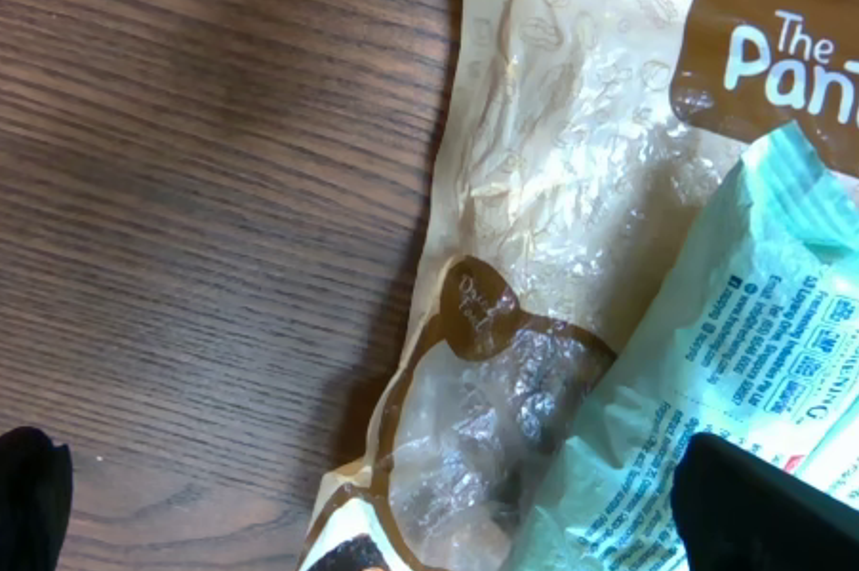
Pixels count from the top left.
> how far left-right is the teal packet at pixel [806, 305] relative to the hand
Probably 7 cm right.
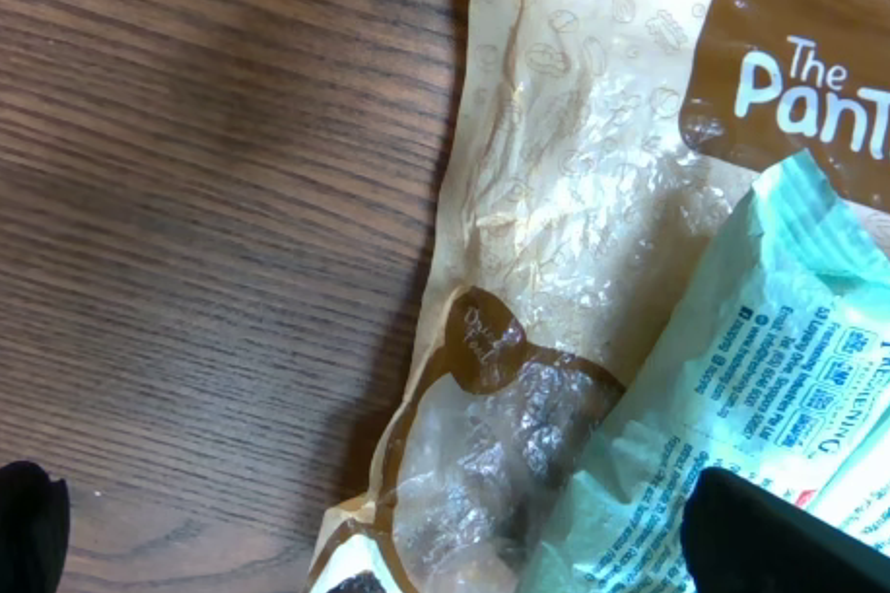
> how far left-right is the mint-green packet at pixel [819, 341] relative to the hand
Probably 7 cm right.
